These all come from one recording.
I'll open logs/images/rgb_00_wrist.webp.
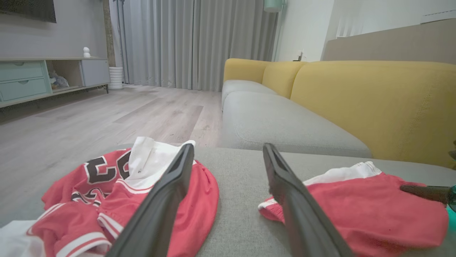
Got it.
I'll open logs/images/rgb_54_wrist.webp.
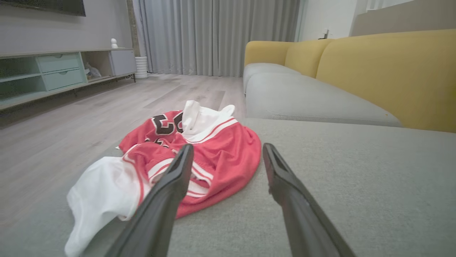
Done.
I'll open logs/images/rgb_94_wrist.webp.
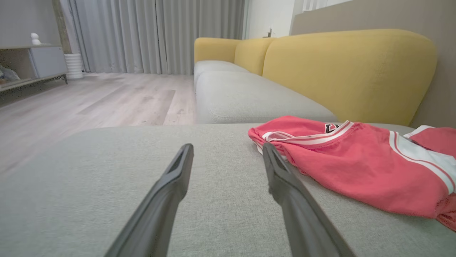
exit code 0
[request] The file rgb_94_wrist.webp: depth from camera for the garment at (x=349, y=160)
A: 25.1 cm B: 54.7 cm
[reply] A
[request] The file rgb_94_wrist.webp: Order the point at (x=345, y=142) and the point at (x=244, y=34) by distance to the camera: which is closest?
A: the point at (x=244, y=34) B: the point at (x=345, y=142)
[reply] B
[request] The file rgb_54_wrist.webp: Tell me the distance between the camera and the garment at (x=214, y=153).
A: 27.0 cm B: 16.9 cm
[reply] A
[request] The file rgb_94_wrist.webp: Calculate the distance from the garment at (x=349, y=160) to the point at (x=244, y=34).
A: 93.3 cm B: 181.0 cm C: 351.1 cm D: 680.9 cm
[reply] C
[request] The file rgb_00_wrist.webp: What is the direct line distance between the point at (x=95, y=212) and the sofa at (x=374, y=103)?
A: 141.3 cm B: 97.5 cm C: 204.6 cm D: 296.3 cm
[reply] B
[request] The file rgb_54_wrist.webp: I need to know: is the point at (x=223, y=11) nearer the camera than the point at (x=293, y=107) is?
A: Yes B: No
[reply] B
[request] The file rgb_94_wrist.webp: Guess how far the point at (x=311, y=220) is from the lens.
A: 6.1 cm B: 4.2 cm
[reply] A
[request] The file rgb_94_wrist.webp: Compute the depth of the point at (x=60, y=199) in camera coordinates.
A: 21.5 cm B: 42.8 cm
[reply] A
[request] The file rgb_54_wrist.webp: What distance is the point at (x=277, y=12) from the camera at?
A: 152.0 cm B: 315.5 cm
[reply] B
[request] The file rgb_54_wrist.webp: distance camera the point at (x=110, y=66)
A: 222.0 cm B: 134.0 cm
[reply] A
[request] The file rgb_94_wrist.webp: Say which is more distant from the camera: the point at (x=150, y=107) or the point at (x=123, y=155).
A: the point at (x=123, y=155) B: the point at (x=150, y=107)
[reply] B
